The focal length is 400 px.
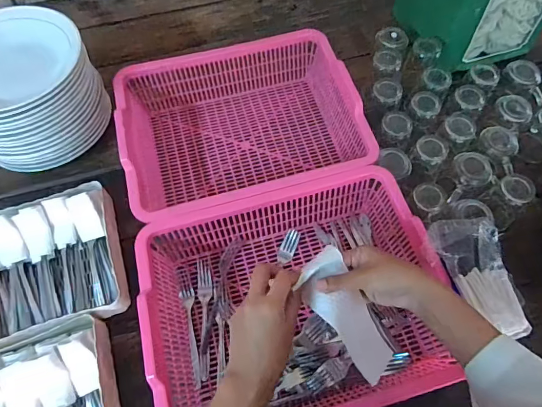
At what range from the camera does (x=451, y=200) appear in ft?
2.087

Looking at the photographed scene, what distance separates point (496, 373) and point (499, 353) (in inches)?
0.75

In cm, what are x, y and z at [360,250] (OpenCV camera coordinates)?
(10.5, 5.5, 46.4)

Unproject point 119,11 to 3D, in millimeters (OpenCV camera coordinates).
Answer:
(-357, -454, 939)

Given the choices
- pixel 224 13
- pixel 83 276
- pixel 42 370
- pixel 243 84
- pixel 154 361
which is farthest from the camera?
pixel 224 13

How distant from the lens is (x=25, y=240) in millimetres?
631

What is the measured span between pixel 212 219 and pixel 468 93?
49.9 centimetres

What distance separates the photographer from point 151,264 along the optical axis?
556 millimetres

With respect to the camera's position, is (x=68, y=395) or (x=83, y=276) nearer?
(x=68, y=395)

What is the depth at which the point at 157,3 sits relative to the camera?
957 mm

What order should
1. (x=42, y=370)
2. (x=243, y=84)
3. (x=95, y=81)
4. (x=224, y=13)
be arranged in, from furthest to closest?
1. (x=224, y=13)
2. (x=243, y=84)
3. (x=95, y=81)
4. (x=42, y=370)

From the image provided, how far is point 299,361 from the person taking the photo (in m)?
0.568

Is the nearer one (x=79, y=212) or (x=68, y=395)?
(x=68, y=395)

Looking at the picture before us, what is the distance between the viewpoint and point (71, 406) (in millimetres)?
545

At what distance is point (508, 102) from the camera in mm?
677

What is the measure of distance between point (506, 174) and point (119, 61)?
2.601 feet

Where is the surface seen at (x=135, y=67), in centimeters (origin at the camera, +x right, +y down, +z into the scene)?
(-23.8, -23.9, 70.1)

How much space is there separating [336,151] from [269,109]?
0.157 meters

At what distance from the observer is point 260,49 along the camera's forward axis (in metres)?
0.771

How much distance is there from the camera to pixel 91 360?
543mm

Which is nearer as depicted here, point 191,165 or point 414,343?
point 414,343

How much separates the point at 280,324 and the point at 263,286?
0.136 ft

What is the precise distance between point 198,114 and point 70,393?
0.501 metres
